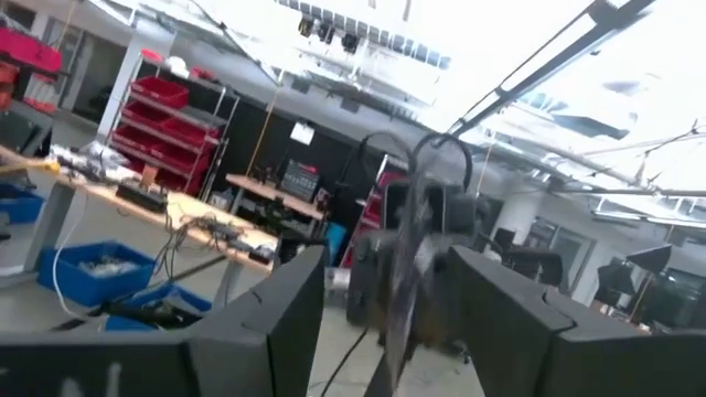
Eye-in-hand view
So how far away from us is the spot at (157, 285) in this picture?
2.546 meters.
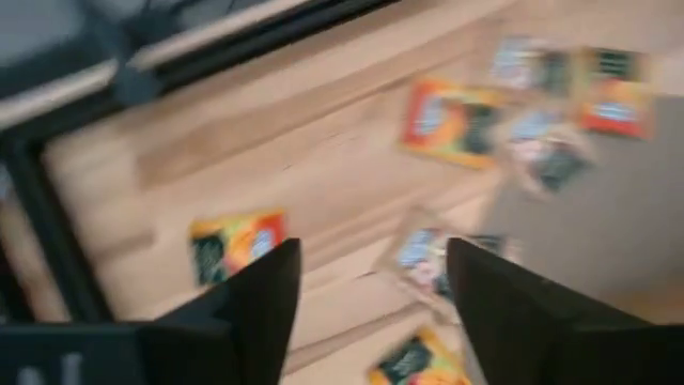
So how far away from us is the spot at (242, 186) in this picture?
0.286 meters.
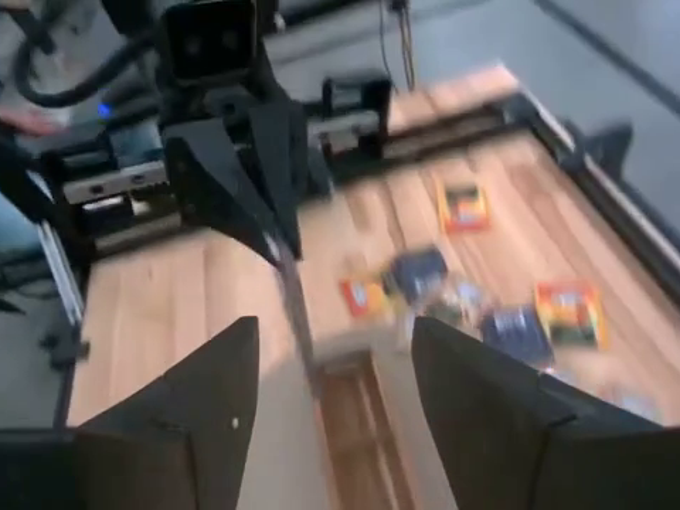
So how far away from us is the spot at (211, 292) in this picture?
0.638 meters.
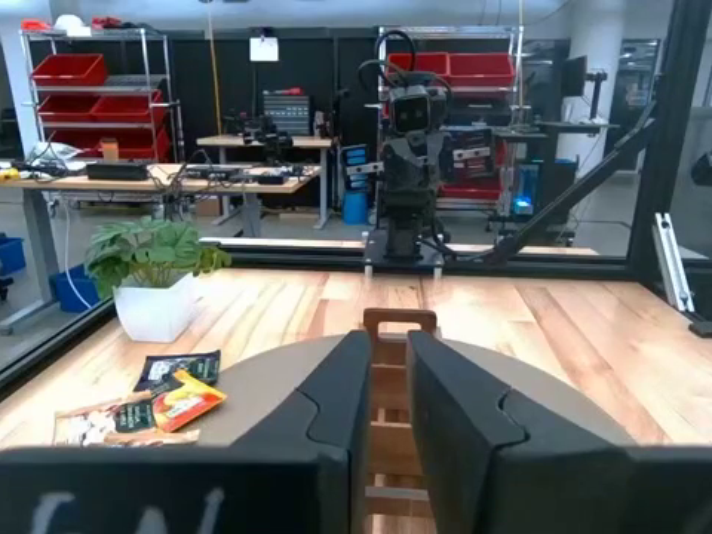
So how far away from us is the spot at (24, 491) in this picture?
0.034 meters.
